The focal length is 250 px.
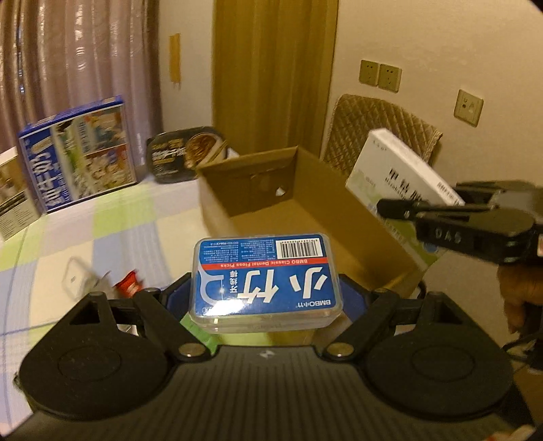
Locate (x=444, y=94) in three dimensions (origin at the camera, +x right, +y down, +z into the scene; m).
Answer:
(0.533, -0.365, 0.556)

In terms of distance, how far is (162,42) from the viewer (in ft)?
3.31

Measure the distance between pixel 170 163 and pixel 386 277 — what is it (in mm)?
531

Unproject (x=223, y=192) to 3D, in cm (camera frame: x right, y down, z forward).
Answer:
(-8.1, -4.4, 46.7)

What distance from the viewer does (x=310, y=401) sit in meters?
0.04

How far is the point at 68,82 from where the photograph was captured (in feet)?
3.02

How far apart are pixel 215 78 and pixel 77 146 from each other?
43.4cm

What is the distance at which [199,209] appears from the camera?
534 mm

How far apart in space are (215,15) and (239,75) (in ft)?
0.70

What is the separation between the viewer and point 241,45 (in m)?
0.64

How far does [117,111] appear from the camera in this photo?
0.47m

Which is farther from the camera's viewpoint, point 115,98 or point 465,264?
point 465,264

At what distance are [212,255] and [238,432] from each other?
11.1 cm

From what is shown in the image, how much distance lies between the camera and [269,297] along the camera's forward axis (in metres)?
0.12

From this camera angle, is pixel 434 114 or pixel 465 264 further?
pixel 465 264

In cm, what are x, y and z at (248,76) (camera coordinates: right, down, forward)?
(-5.8, -44.0, 71.5)

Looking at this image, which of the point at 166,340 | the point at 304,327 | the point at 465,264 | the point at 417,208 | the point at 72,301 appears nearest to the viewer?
the point at 166,340

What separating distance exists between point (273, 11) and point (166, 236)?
0.74m

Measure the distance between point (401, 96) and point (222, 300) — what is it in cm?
85.6

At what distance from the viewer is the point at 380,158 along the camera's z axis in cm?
20.5

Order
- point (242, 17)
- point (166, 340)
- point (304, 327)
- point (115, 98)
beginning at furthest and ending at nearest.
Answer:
1. point (242, 17)
2. point (115, 98)
3. point (304, 327)
4. point (166, 340)

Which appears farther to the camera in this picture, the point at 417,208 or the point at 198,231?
the point at 198,231

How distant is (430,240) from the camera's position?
0.14 meters
